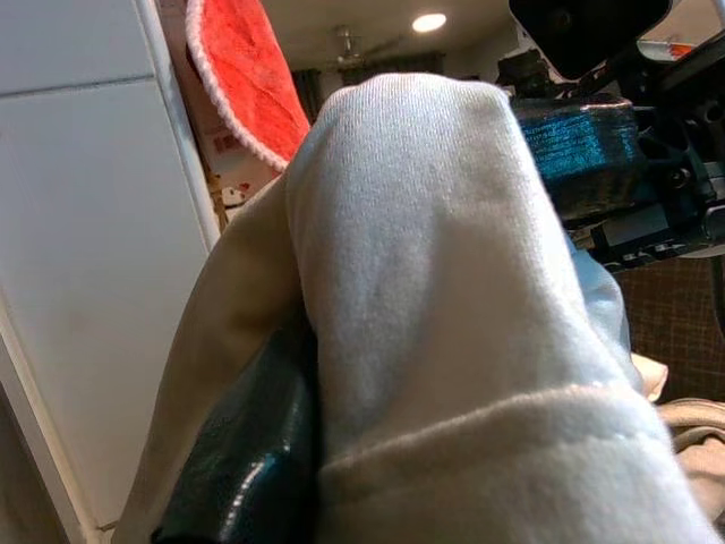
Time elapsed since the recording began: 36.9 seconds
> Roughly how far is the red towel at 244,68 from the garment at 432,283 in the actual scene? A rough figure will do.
0.35m
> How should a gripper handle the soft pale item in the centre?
It should pinch a fold of the material firmly and lift slowly so that it doesn't slip or snag.
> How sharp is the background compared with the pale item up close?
The background looks softer and less detailed than the pale item's upper part.
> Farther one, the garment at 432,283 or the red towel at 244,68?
The red towel
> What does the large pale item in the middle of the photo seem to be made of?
It seems to be made of soft, finely knitted fabric.
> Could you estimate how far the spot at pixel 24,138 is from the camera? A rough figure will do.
0.30m
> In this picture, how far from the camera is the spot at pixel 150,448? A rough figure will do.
0.10m
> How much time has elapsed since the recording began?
36.9 seconds have elapsed since the recording began.
